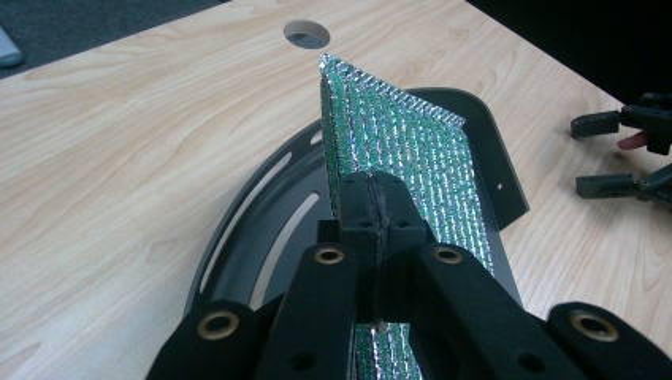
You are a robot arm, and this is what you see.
Roughly how much farther back than the point at (103, 106) is the point at (637, 159)?
=> about 10.2 cm
Find a single shiny foil pouch. Give the pixel, then the depth in centimeters.
=> (404, 149), 15.8 cm
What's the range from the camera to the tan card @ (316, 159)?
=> not in this picture
